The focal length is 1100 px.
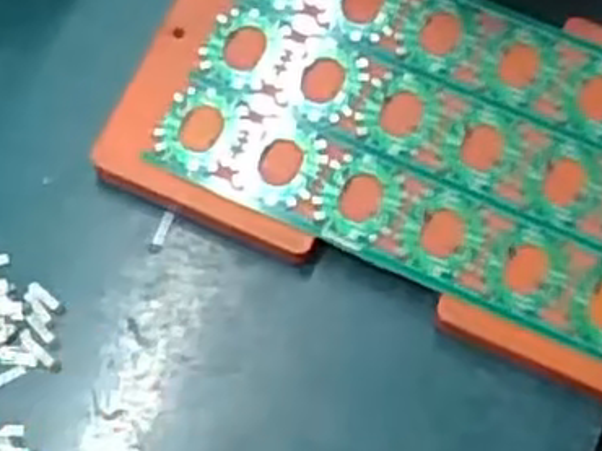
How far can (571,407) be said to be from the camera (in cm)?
40.7

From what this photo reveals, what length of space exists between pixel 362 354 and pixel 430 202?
6.3cm

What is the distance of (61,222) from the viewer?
17.13 inches

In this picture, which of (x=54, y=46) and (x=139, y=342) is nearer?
(x=139, y=342)

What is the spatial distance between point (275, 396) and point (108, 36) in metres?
0.172

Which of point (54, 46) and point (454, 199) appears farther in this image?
point (54, 46)

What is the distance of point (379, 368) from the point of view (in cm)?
41.4

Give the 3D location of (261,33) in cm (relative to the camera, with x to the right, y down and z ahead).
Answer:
(-1.6, -7.6, 44.6)

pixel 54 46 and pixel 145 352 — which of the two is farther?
pixel 54 46

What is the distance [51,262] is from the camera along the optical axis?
0.428 m

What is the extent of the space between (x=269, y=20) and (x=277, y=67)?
0.068 feet

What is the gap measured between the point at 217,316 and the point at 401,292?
7.2cm

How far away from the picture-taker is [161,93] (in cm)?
43.9

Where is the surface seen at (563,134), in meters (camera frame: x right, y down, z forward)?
(0.101, -0.034, 0.430)

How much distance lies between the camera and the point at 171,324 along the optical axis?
42.0cm

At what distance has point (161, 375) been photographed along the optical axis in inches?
16.20

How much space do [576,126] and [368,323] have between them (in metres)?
0.110

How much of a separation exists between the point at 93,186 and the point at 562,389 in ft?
0.650

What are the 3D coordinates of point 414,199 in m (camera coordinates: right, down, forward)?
(0.043, -0.010, 0.421)

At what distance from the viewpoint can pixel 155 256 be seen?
1.408 ft

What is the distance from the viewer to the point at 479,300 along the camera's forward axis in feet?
1.334
